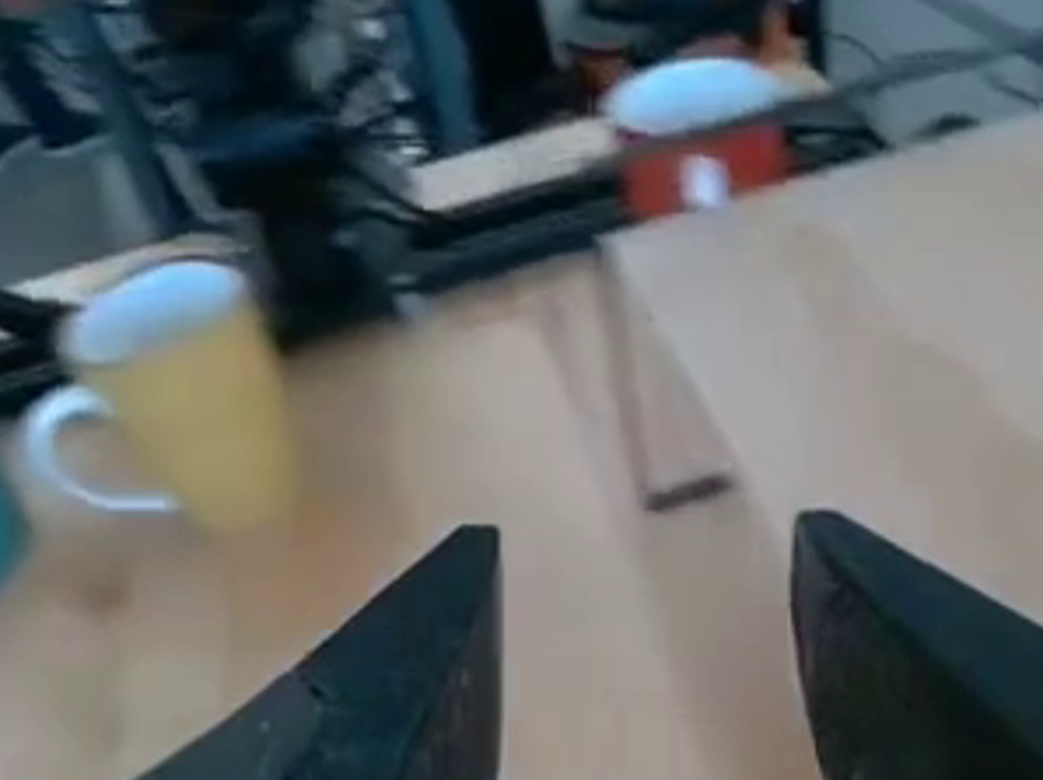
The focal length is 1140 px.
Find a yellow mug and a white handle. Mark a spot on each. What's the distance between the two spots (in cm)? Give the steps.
Yellow mug: at (166, 351), depth ≈ 51.9 cm
White handle: at (71, 403), depth ≈ 52.8 cm
Difference in the image plane ≈ 5.3 cm
Depth difference = 52.8 − 51.9 = 0.9 cm
Distance = √(difference in the image plane² + depth difference²) = √(5.3² + 0.9²) = 5.4 cm
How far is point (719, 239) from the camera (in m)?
0.428
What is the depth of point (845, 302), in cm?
38.0
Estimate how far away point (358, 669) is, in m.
0.074
